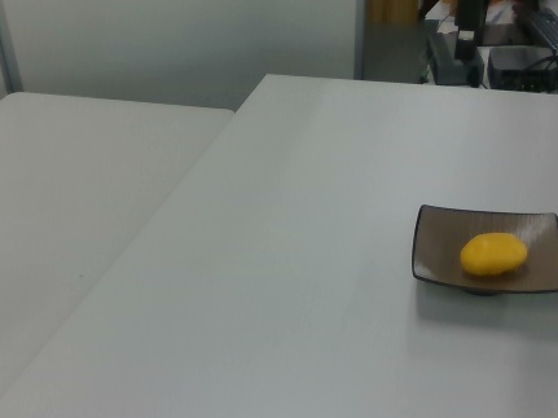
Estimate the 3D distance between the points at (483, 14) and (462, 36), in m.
0.100
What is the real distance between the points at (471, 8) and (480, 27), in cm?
9.4
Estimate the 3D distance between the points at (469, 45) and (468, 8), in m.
0.042
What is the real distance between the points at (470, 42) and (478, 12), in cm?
4.2
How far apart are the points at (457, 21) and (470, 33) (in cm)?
2.8
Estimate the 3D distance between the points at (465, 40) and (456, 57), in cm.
2.5
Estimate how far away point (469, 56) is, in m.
0.922
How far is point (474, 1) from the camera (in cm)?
87.0
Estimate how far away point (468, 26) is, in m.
0.884
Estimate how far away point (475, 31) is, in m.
0.907
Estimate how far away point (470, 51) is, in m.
0.922
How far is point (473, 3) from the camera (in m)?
0.871
